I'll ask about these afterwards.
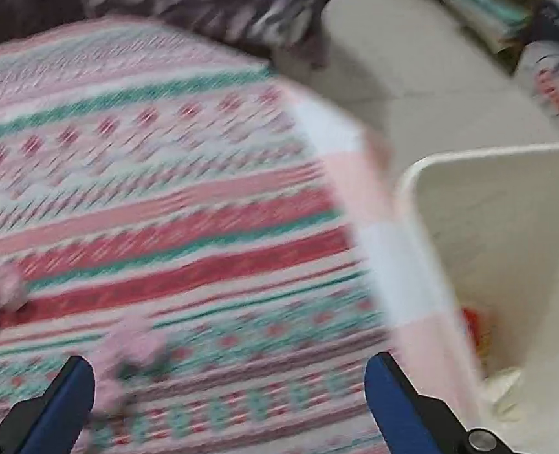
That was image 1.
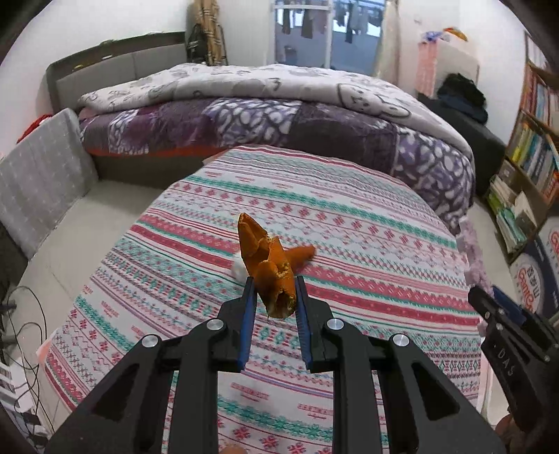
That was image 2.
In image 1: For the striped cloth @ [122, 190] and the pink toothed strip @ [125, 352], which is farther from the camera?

striped cloth

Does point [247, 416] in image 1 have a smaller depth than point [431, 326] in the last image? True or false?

true

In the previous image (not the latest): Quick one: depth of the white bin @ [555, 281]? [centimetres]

32.8

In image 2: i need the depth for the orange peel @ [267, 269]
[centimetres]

10.4

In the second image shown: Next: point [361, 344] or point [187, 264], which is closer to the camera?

point [361, 344]

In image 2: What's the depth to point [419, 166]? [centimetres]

41.8

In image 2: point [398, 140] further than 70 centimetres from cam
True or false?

false

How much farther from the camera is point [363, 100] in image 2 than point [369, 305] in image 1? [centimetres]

27.6

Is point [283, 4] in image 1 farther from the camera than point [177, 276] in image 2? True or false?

true

